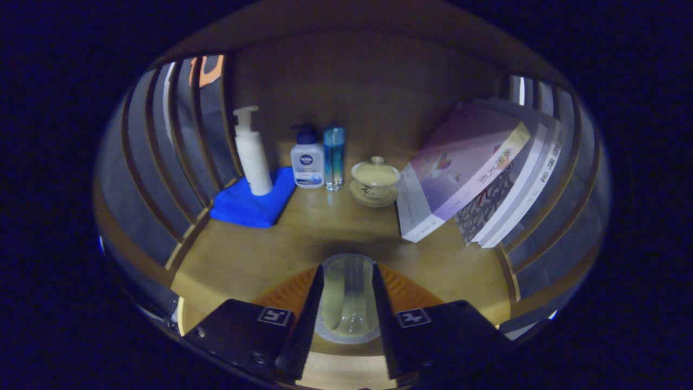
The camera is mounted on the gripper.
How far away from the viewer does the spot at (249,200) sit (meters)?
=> Roughly 0.255 m
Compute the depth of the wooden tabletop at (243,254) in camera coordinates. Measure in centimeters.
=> Roughly 19.5 cm
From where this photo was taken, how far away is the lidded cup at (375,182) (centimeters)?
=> Roughly 25.5 cm
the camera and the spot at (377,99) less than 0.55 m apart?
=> Yes
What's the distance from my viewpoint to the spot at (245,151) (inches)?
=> Roughly 9.2 in
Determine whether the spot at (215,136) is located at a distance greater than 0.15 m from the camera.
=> Yes
